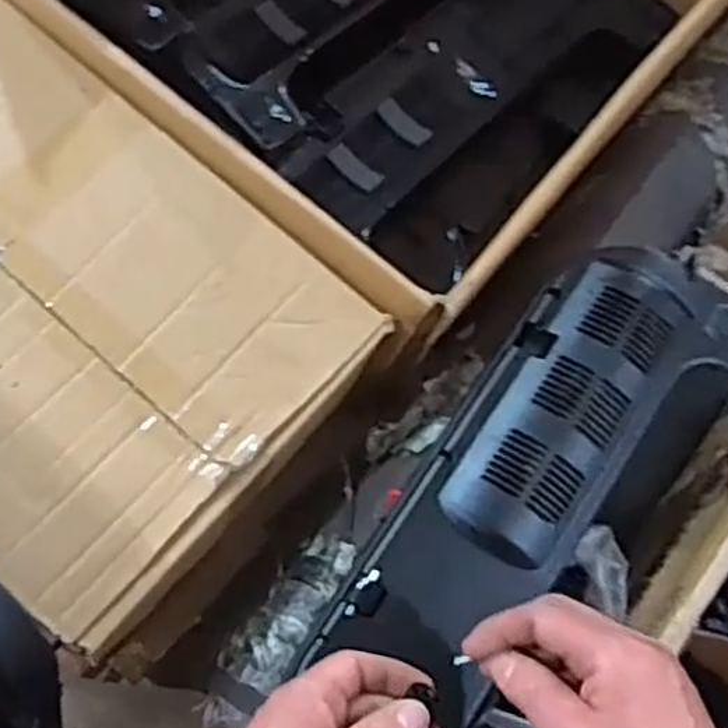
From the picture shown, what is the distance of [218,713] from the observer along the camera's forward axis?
2.065 feet

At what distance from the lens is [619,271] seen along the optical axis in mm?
731

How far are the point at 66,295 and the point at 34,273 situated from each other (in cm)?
3.2

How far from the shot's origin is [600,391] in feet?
2.253

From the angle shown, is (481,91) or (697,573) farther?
(481,91)

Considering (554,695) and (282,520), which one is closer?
(554,695)

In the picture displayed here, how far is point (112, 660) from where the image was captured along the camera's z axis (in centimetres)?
77.8

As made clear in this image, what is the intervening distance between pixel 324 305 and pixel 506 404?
152 mm

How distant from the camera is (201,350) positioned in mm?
647

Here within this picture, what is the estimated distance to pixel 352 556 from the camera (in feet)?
2.164

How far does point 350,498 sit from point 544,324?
0.643 ft

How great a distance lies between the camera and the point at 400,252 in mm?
899

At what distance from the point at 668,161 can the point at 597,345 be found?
22.7cm

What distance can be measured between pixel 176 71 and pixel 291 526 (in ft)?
1.366

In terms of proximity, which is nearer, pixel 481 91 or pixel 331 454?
pixel 331 454

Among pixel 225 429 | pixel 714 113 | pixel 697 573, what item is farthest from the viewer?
pixel 714 113

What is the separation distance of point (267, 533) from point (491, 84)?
0.471 meters

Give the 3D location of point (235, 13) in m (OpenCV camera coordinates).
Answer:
(-0.125, -0.323, 0.817)

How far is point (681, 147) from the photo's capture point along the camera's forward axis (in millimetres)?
847

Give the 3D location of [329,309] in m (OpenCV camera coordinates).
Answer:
(-0.032, -0.040, 0.677)

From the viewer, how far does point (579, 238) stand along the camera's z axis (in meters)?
0.795

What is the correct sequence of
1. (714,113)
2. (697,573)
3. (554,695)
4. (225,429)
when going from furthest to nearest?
(714,113) → (697,573) → (225,429) → (554,695)

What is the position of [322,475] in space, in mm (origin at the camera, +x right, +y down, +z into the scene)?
(-42, 103, 790)
